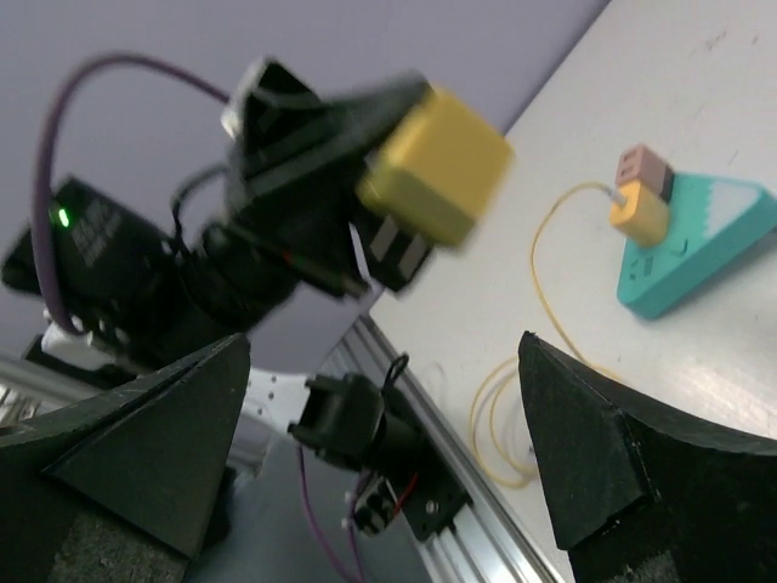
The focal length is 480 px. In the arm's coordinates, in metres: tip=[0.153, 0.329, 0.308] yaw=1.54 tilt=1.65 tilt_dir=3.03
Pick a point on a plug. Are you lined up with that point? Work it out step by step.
Plug: pixel (637, 211)
Where the gripper would land if it went straight down: (739, 565)
Offset right in the picture ≈ 0.060 m, after correcting for the viewing angle (in raw pixels, the point is left of the landing spot)
Offset up in the picture ≈ 0.237 m
Picture right, in the arm's axes = (cos(yaw), sin(yaw)) = (cos(1.54), sin(1.54)) = (0.031, 1.000)
Picture up, in the arm's axes = (-sin(yaw), cos(yaw)) = (-1.000, 0.031)
Move = offset right * picture right + offset up * picture up = 0.060 * (0.031, 1.000) + 0.237 * (-1.000, 0.031) = (-0.235, 0.067) m
Goal = tip + move = (0.153, 0.329) + (-0.235, 0.067) = (-0.082, 0.396) m
Distance to move = sqrt((-0.235)^2 + 0.067^2) = 0.244 m
Lined up (within 0.02 m)? 0.244 >= 0.02, so no
